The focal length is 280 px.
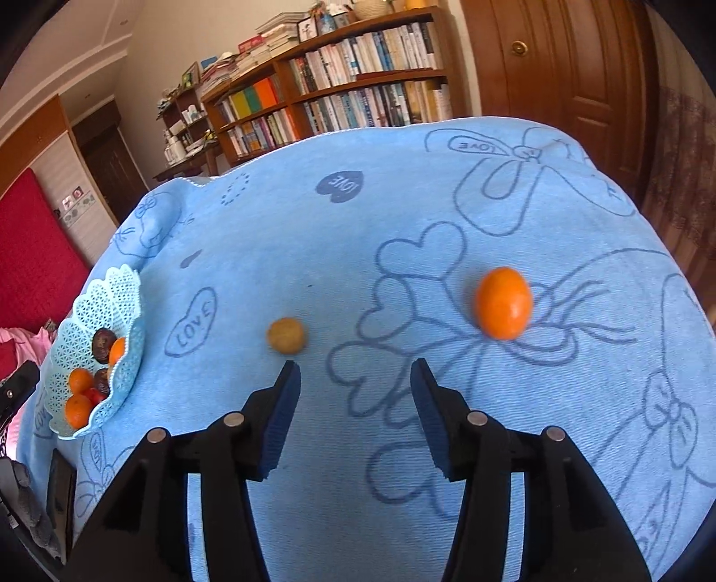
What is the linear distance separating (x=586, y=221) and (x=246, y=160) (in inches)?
78.04

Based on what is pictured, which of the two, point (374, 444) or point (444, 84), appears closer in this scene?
point (374, 444)

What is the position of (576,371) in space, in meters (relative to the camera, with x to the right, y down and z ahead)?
(0.130, 0.045, 0.119)

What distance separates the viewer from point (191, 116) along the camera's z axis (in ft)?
5.42

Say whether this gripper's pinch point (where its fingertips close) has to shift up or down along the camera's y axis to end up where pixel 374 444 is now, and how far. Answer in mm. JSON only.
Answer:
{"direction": "down", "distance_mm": 43}

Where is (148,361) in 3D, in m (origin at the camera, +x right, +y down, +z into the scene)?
(-0.206, 0.066, 0.211)

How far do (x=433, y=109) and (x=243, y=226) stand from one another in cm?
95.1

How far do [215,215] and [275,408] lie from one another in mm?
393

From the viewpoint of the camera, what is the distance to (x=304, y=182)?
352mm

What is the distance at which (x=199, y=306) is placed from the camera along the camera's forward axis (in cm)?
24.4

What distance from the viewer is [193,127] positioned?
1773 millimetres

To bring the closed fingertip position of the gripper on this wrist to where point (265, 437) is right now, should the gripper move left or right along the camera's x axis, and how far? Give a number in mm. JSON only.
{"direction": "left", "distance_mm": 28}

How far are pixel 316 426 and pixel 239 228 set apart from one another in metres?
0.27

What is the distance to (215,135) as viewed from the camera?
1.68 metres

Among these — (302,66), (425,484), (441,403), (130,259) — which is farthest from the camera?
(302,66)

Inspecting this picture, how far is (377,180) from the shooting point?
1.010 ft

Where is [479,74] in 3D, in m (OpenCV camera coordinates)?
(0.513, -0.915, 0.779)

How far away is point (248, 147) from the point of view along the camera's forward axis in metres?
1.59

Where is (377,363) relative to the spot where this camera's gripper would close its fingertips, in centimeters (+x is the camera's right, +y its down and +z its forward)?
(1.2, 0.5, 3.3)

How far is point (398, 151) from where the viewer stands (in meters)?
0.35

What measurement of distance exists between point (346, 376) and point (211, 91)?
194.8 centimetres

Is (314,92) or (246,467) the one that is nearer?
(246,467)

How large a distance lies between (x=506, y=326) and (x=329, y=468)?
12.4cm

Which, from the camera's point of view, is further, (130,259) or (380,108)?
(380,108)

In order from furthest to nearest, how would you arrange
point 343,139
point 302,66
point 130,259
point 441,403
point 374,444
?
1. point 302,66
2. point 343,139
3. point 130,259
4. point 374,444
5. point 441,403

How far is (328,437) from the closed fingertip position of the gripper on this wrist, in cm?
4.7

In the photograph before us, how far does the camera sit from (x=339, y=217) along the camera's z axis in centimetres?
27.2
